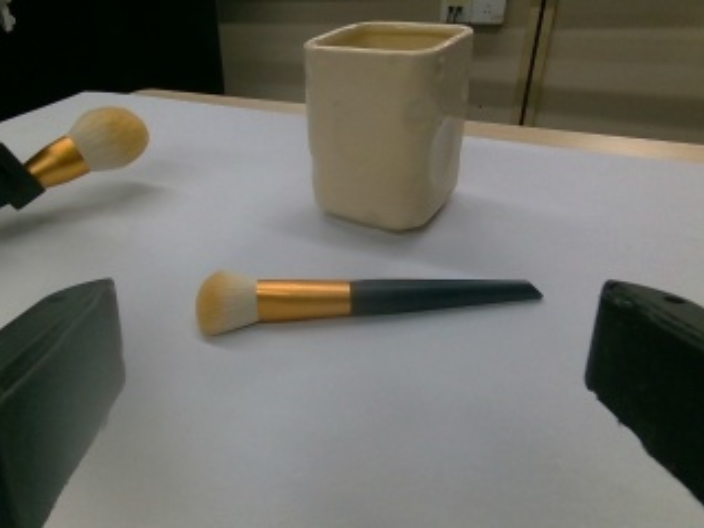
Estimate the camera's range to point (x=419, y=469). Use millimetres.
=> 174 mm
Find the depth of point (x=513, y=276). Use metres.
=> 0.267 m
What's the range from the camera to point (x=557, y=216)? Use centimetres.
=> 31.8 cm
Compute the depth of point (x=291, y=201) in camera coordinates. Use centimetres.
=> 34.4 cm
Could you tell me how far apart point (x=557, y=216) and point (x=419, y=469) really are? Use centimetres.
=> 20.7 cm
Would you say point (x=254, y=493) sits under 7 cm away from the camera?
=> no
